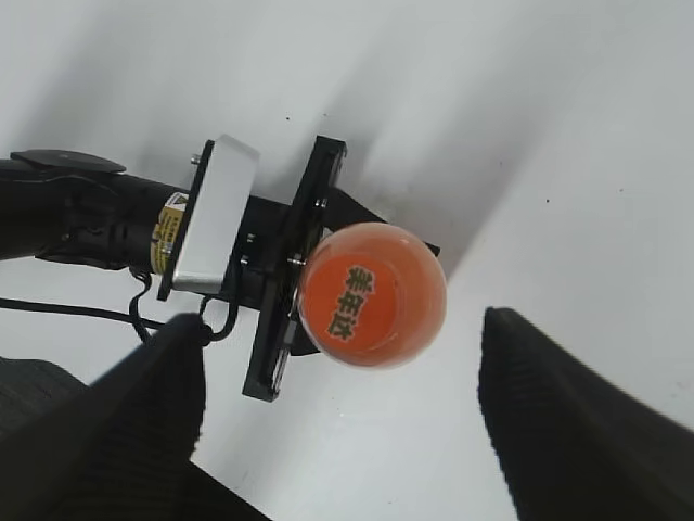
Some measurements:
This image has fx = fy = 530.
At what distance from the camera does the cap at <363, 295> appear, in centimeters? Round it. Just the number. 15
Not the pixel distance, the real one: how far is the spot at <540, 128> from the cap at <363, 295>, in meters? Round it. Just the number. 0.27
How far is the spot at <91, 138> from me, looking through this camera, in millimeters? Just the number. 430
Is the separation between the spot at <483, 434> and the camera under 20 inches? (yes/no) yes
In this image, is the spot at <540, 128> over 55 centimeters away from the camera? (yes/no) no
